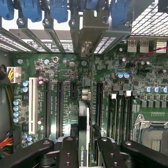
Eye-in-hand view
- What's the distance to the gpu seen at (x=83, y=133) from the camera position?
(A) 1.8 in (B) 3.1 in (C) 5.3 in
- C
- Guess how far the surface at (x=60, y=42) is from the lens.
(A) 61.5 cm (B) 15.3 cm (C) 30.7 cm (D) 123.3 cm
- B
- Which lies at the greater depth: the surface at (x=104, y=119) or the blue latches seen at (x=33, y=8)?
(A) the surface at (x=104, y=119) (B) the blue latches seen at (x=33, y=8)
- A
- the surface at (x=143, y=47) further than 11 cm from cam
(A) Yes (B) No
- A
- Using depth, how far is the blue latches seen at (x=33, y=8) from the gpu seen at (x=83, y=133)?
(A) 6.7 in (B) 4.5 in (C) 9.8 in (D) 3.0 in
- B
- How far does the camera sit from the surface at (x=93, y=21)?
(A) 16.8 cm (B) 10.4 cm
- B
